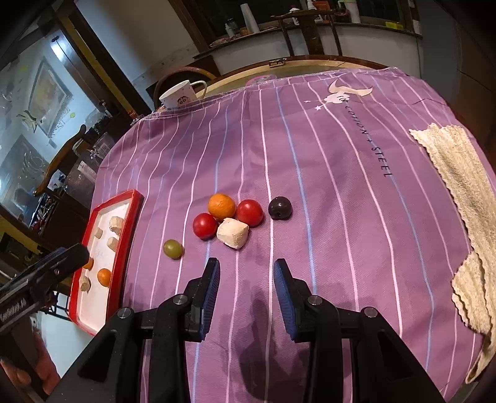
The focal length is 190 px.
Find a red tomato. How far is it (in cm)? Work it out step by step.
Pixel: (248, 213)
Opposite edges: (238, 205), (263, 219)
Span in pixels = √((263 − 238)² + (219 − 205)²) = 29 px
Physical span ≈ 3.3 cm
Depth = focal length × physical span ÷ span in pixels = 190 × 3.3 ÷ 29 = 21.6 cm
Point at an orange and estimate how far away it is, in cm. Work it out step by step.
Pixel: (221, 205)
Opposite edges: (210, 197), (232, 215)
Span in pixels = √((232 − 210)² + (215 − 197)²) = 28 px
Physical span ≈ 3.6 cm
Depth = focal length × physical span ÷ span in pixels = 190 × 3.6 ÷ 28 = 24.4 cm
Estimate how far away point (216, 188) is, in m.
0.288
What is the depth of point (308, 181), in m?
0.236
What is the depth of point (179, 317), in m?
0.067
